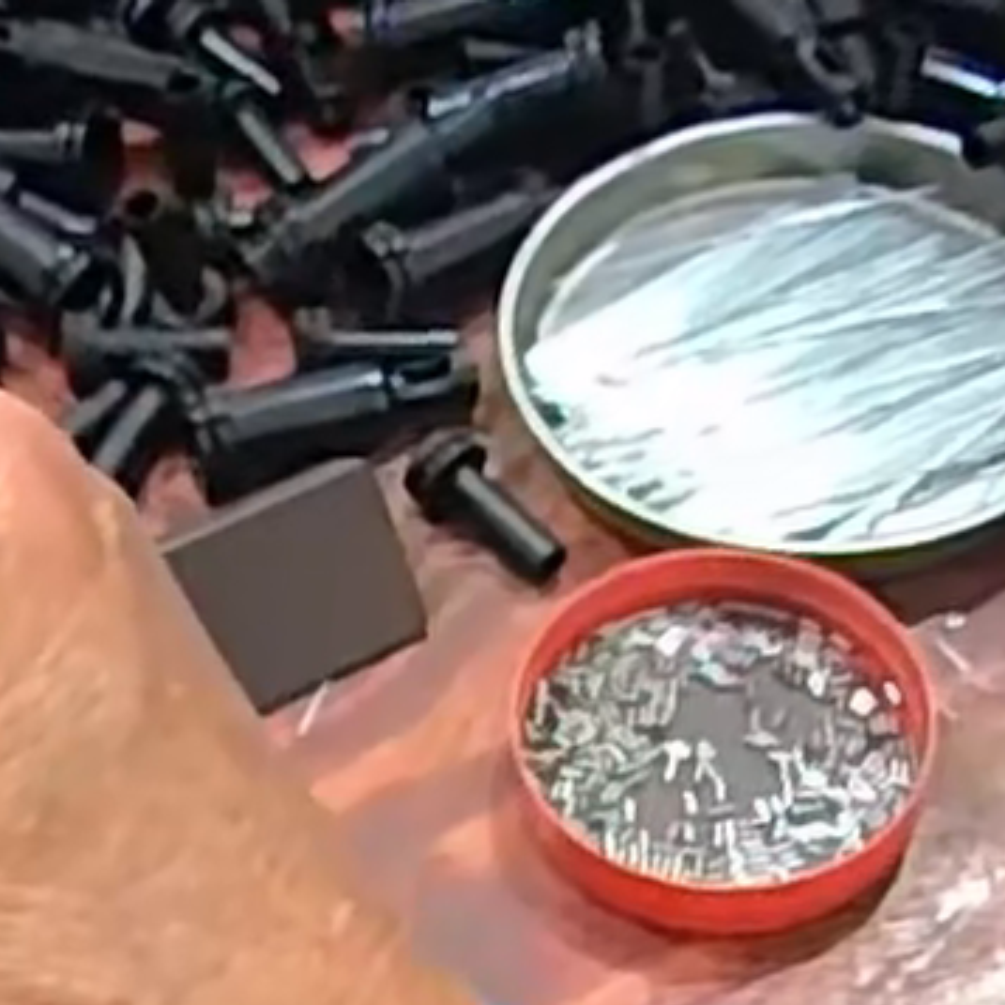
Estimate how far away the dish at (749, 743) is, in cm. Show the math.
Edge pixels: (511, 743), (936, 743)
Physical size: about 8.3 cm
Apparent size = 936 - 511 = 425 px
Focal length: about 2140 px
Depth = focal length * physical size / apparent size = 2140 * 8.3 / 425 = 41.8 cm
